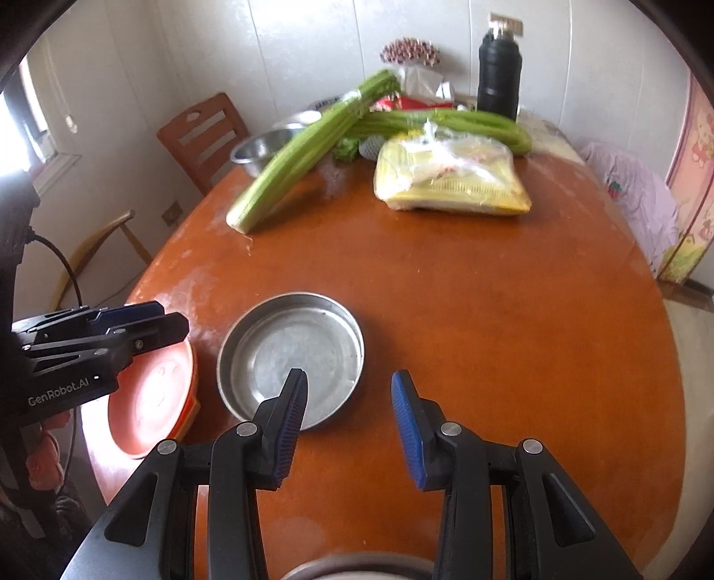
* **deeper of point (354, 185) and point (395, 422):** point (354, 185)
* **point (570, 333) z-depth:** 8.8 inches
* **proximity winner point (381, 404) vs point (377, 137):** point (381, 404)
